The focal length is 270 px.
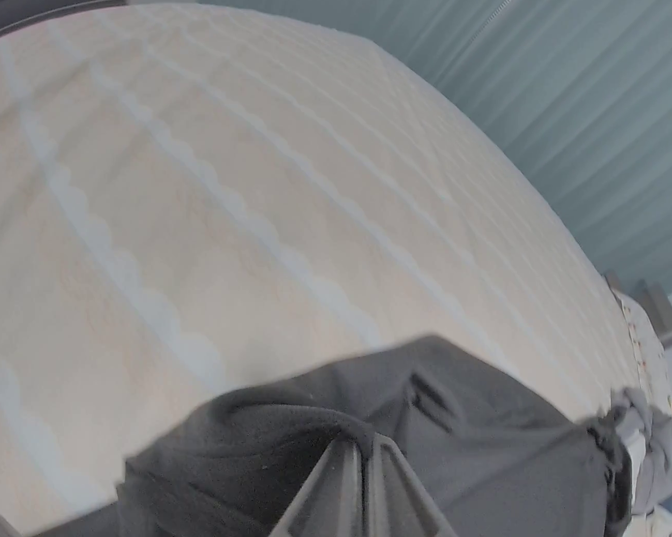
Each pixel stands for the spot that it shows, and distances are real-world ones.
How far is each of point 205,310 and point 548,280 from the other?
19.05 inches

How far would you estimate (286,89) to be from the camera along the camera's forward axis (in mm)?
283

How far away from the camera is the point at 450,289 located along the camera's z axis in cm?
21.4

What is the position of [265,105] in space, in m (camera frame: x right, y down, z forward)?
(-0.070, -0.160, 0.242)

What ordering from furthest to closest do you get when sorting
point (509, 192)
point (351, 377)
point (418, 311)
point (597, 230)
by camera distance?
1. point (597, 230)
2. point (509, 192)
3. point (418, 311)
4. point (351, 377)

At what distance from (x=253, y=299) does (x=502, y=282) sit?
266 mm

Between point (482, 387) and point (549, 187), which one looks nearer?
point (482, 387)

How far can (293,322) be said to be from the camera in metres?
0.14

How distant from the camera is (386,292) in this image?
0.18 metres

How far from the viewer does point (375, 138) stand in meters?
0.31

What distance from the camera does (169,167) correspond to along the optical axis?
154 mm

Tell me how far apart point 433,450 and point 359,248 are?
5.41 inches

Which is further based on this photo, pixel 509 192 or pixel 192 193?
pixel 509 192

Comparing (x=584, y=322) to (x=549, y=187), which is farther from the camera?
(x=549, y=187)

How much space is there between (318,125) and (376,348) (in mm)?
228

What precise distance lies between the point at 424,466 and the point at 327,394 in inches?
2.63

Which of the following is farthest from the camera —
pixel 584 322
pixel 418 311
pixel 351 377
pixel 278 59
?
pixel 584 322

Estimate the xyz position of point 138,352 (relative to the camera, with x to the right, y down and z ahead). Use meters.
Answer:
(-0.085, 0.033, 0.097)

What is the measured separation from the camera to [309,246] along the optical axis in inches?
6.66

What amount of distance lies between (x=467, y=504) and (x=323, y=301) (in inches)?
5.82

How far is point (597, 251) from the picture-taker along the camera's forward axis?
3.344 feet

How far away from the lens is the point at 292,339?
13.1 centimetres

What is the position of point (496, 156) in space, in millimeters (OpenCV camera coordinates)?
(471, -350, 701)
